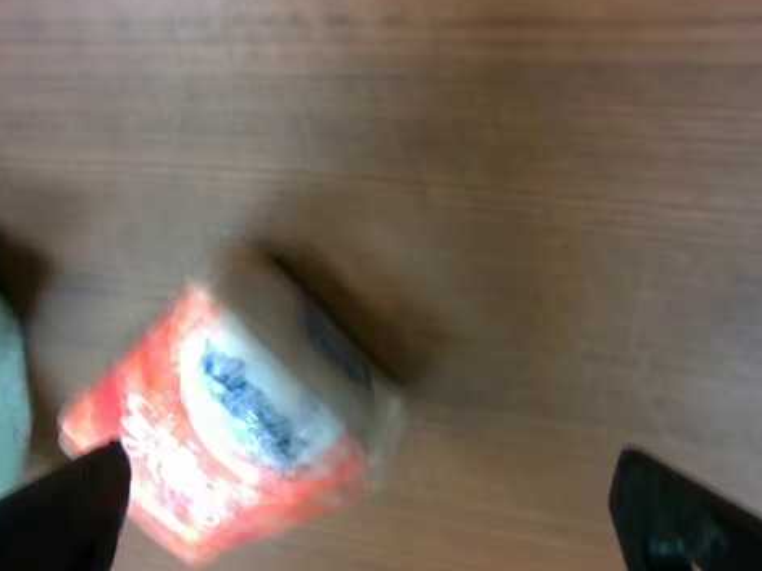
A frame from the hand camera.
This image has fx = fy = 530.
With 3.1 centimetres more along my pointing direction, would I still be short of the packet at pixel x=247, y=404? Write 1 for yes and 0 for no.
0
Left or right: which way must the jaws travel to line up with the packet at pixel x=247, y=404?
left
